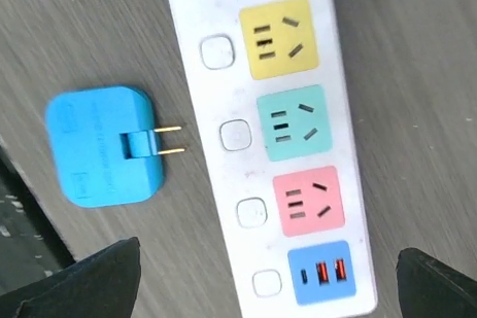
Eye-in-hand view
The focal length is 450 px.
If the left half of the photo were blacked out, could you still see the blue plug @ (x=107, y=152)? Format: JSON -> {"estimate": "no"}
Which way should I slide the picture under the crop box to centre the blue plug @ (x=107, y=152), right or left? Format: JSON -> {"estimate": "right"}
